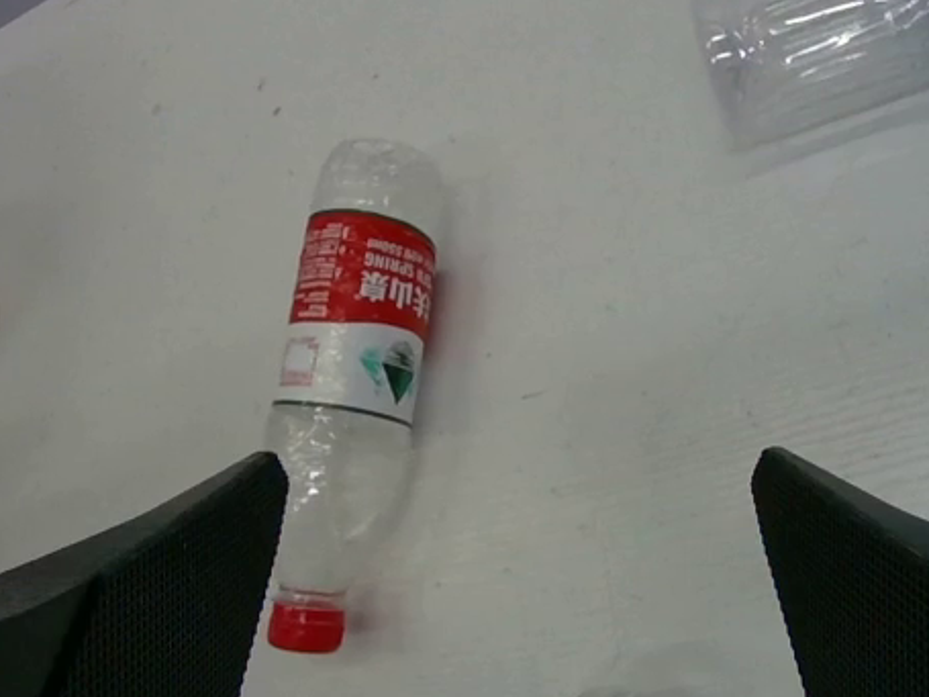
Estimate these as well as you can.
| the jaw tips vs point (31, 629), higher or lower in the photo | higher |
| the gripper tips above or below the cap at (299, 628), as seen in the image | above |
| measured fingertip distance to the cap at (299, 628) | 22.3 cm |
